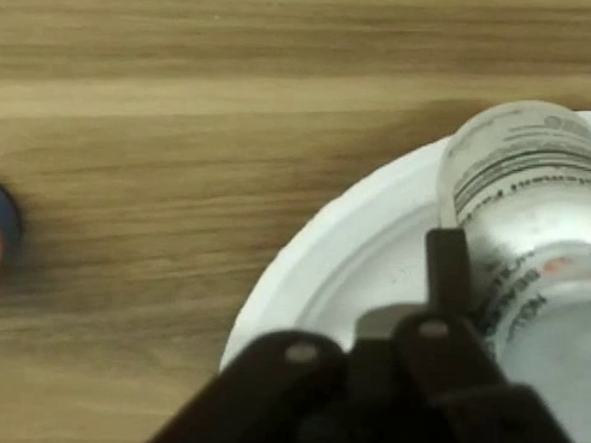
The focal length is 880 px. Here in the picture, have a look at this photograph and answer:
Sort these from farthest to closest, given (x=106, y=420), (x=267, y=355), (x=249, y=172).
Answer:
(x=106, y=420)
(x=249, y=172)
(x=267, y=355)

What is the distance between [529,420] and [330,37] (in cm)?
16.5

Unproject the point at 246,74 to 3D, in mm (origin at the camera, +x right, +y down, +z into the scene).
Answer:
(-14, -42, 250)

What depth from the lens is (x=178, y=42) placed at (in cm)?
24.8

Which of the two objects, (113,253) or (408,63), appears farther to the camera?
(113,253)

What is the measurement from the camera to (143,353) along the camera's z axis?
0.29m

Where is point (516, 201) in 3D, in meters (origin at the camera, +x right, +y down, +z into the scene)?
(0.043, -0.004, 0.170)

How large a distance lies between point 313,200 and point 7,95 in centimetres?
9.1

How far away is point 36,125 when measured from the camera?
263mm

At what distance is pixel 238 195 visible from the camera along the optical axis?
266mm

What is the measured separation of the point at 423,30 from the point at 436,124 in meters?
0.03

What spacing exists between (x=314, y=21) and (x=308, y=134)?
0.03m

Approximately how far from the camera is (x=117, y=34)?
249 mm

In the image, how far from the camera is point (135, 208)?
0.27 metres

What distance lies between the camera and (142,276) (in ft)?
0.92

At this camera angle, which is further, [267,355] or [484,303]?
[484,303]

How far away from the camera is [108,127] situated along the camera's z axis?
26.1 centimetres

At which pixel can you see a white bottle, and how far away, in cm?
[548,208], 16.3 cm
